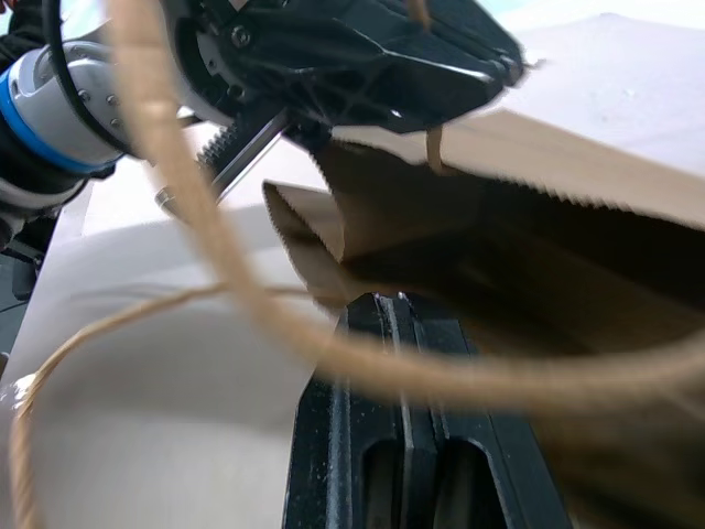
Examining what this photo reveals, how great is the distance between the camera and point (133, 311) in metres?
0.261

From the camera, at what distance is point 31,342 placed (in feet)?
0.844

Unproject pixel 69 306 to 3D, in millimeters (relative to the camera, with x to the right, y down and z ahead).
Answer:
(-180, 28, 280)

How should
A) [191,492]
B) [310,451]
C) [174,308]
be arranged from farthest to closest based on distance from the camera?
[174,308], [191,492], [310,451]

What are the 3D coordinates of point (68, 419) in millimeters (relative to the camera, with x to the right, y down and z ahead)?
(-135, 76, 209)

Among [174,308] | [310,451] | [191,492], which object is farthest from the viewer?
[174,308]

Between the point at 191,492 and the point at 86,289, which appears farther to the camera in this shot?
the point at 86,289

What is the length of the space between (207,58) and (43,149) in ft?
0.417

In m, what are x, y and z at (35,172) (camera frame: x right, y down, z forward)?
(-0.150, -0.044, 0.207)

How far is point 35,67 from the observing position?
186mm

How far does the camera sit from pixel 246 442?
0.607ft

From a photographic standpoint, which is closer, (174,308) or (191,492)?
(191,492)

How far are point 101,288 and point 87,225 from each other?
0.101 meters

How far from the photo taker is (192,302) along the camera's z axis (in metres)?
0.255

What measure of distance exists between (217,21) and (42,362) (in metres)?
0.229

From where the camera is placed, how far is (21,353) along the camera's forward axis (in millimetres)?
251

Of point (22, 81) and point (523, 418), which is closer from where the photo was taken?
point (523, 418)

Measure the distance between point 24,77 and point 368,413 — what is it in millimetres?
214

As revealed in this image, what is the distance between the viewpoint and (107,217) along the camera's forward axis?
36.6 cm

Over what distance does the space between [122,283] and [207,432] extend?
0.475 feet

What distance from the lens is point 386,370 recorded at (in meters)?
0.069

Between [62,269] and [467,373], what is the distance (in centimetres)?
34.0

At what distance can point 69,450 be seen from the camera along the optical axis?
0.644 ft
